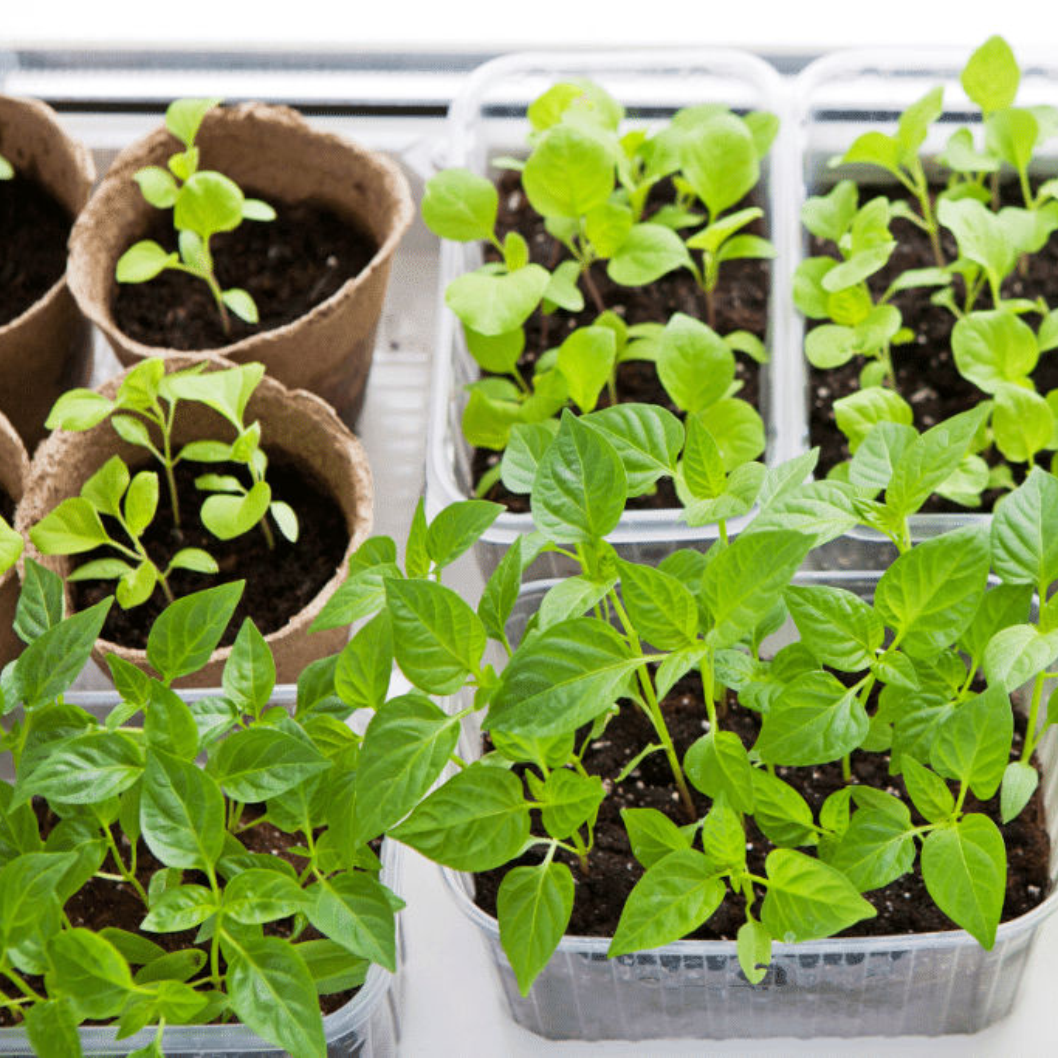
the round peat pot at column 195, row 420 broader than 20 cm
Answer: no
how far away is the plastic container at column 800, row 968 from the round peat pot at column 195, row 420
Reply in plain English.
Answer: Roughly 24.1 cm in a straight line.
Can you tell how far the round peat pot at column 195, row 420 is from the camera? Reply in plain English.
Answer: Close to 65.9 cm.
